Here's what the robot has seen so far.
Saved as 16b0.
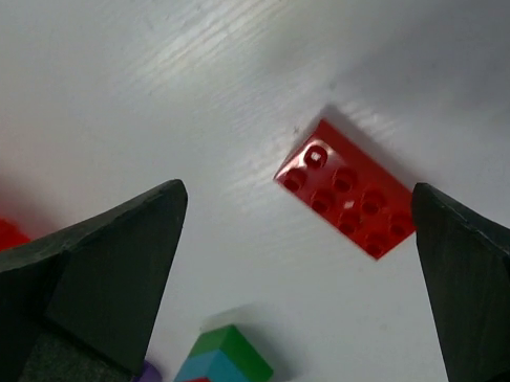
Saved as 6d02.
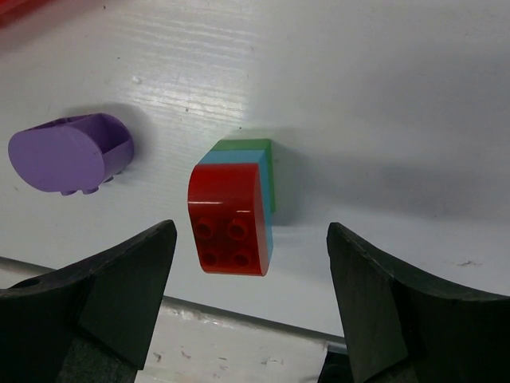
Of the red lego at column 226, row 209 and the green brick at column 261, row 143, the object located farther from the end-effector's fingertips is the green brick.
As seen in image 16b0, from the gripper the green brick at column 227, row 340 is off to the left.
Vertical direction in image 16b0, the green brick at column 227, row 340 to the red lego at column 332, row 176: up.
